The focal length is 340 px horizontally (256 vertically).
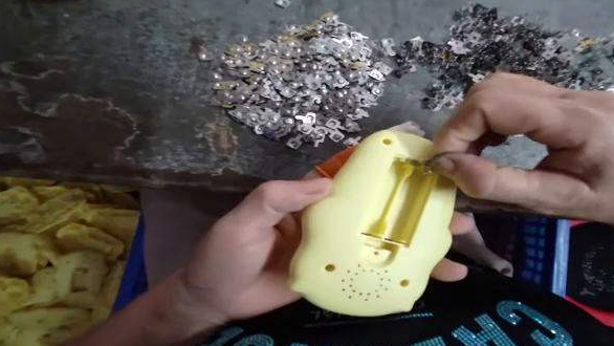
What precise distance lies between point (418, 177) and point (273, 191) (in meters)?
0.07

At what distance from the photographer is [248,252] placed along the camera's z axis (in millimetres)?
168

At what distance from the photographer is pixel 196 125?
270mm

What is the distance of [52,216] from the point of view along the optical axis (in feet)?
2.57

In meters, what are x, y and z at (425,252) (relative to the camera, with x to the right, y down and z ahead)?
(0.057, 0.052, 0.155)

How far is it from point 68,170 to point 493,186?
10.93 inches

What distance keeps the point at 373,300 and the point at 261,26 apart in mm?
263

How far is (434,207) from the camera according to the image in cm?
15.7

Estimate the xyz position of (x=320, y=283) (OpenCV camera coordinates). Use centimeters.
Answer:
(0.7, 6.4, 14.9)

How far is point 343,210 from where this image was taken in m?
0.15

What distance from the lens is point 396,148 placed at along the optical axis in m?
0.16

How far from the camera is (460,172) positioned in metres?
0.14

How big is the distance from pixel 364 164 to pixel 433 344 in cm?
11.5

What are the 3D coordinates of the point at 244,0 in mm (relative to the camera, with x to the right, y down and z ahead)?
(-43, -173, 283)

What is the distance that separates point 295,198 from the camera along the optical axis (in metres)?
0.15

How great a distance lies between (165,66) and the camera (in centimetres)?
28.0

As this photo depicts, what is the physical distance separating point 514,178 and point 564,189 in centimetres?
2.1
